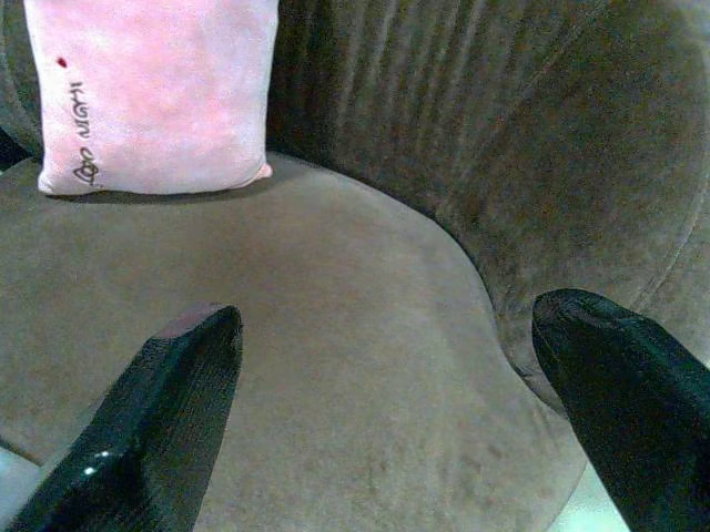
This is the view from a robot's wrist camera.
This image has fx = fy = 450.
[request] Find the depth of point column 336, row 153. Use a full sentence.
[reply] Point column 336, row 153 is at a depth of 65.4 centimetres.
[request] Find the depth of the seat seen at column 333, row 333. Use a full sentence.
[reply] The seat seen at column 333, row 333 is at a depth of 46.0 centimetres.
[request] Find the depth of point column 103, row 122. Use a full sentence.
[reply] Point column 103, row 122 is at a depth of 48.3 centimetres.
